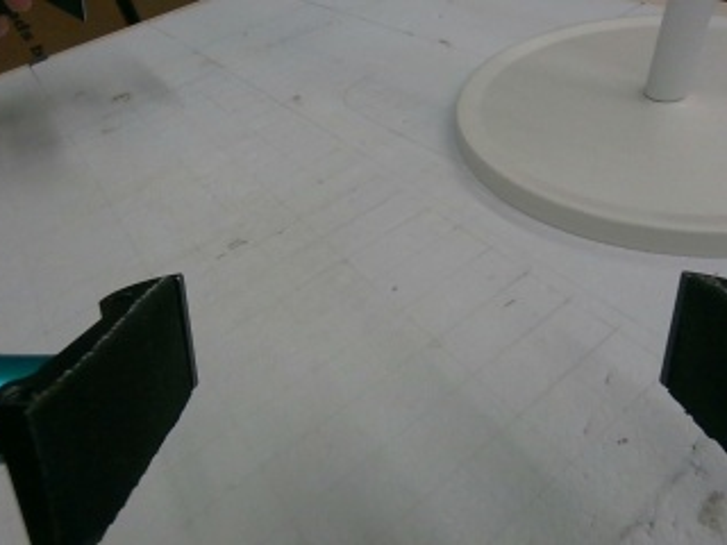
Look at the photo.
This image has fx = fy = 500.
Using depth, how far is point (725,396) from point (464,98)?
approx. 0.22 m
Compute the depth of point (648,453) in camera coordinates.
approx. 0.13 m
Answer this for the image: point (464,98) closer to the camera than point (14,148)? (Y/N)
Y
